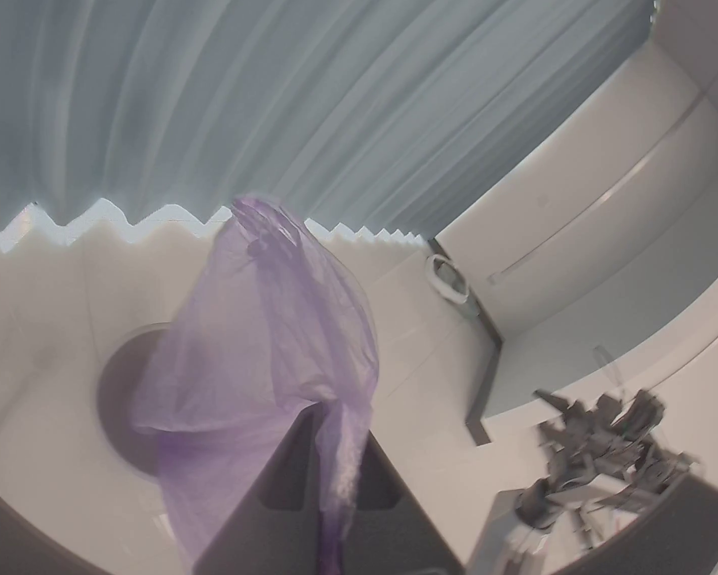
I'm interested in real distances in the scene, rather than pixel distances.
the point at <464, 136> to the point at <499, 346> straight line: 157.2 cm
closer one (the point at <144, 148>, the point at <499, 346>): The point at <144, 148>
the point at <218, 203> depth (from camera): 70.4 cm
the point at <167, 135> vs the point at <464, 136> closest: The point at <167, 135>
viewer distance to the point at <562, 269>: 171.0 cm
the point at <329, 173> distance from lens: 87.6 cm
